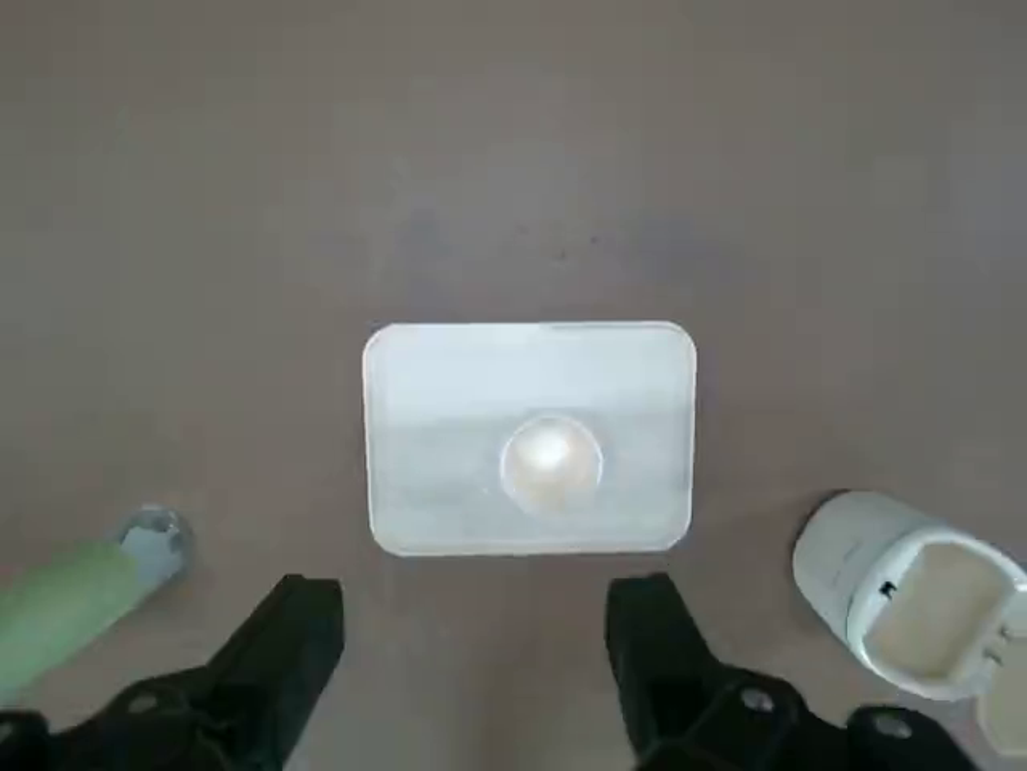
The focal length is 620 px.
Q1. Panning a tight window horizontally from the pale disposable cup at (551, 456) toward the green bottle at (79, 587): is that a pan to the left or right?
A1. Left.

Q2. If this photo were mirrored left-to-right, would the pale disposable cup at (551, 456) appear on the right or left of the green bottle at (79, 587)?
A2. Left.

